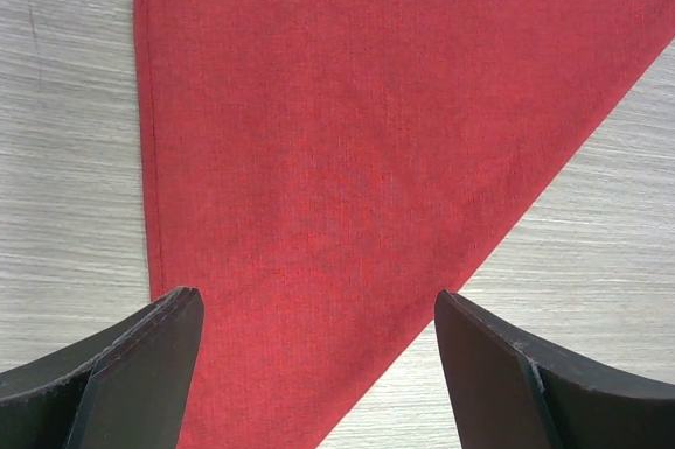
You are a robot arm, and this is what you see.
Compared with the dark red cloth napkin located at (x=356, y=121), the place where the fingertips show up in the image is lower.
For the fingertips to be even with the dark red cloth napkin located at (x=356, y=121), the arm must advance 204mm.
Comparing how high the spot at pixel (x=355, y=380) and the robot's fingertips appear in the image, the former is lower.
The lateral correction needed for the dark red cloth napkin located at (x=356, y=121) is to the right.
